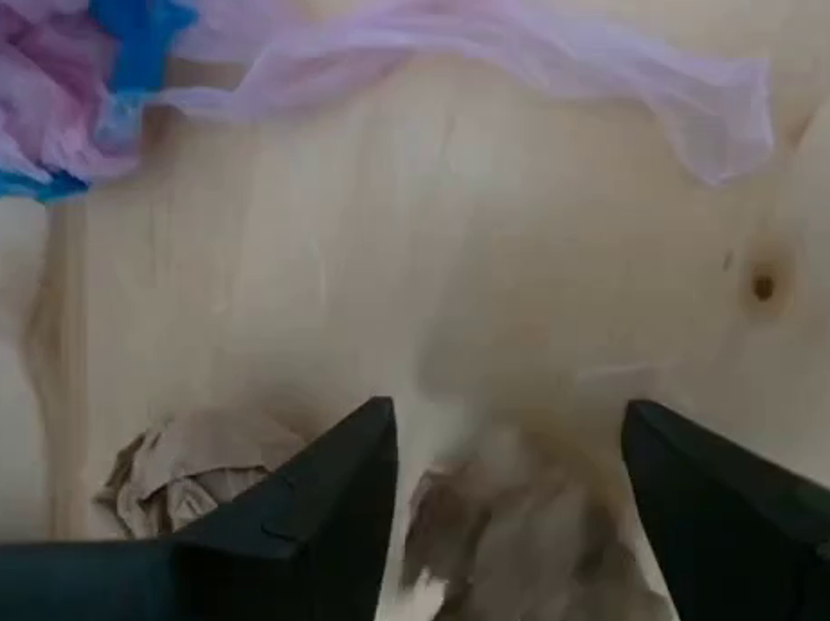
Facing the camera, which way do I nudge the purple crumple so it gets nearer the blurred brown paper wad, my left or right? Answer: Left.
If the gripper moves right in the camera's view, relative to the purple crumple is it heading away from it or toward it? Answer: Away from it.
